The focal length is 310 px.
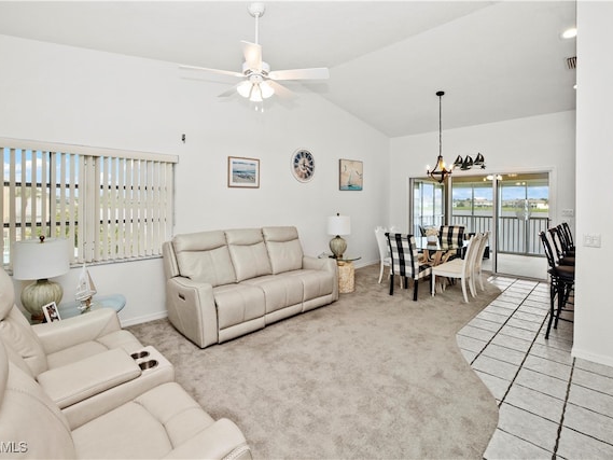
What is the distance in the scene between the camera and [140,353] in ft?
5.89

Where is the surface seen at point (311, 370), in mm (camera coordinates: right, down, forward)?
(40, 1187, 2631)

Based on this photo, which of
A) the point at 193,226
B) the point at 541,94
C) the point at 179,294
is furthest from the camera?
the point at 541,94

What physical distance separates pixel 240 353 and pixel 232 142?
281cm

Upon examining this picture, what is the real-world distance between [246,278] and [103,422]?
2.55m

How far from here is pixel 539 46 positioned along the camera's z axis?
12.3 feet

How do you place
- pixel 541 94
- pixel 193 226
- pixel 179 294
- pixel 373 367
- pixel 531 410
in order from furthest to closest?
pixel 541 94
pixel 193 226
pixel 179 294
pixel 373 367
pixel 531 410

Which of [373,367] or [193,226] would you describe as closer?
[373,367]

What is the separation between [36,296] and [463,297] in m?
4.90

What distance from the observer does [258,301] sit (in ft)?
11.0

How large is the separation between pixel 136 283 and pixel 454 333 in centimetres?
362

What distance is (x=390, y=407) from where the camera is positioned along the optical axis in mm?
2154

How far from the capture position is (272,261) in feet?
13.9

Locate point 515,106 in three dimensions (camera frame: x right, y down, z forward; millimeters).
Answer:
(3413, -2030, 5197)

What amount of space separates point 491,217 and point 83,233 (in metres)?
7.11

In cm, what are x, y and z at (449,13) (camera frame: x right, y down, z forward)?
(147, -224, 326)

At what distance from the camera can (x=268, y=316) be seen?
348 cm

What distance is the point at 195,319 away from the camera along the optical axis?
2.97 meters

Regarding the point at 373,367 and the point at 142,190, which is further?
the point at 142,190

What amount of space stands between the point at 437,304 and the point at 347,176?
9.70 ft

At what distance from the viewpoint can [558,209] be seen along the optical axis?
5.31 meters

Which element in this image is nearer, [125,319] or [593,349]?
[593,349]

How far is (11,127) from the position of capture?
2754 millimetres
